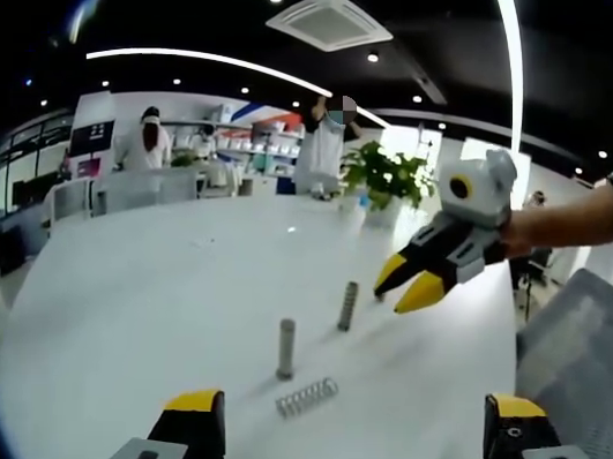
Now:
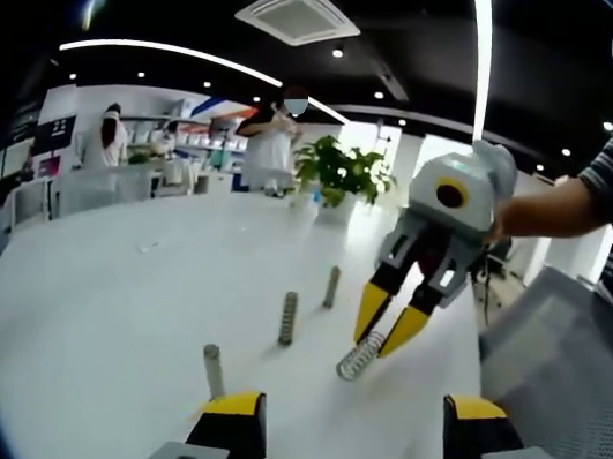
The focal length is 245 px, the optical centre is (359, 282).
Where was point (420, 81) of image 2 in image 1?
[456, 84]
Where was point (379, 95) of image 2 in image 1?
[417, 98]
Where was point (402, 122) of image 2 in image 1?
[442, 126]
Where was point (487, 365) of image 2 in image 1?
[524, 362]
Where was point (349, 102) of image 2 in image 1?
[388, 106]
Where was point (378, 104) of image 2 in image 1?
[417, 108]
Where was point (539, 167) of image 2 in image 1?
[578, 171]
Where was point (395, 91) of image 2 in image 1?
[433, 95]
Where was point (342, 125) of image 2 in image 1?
[382, 129]
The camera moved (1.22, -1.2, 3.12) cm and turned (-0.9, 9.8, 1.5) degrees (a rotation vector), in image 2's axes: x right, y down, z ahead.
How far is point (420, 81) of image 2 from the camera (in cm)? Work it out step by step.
Same point in image 1: (456, 84)
Lens distortion: too large to triangulate
Depth by eye ≈ 289.9 cm
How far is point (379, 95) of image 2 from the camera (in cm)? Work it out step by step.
Same point in image 1: (417, 98)
Lens distortion: too large to triangulate
Depth by eye ≈ 381.7 cm
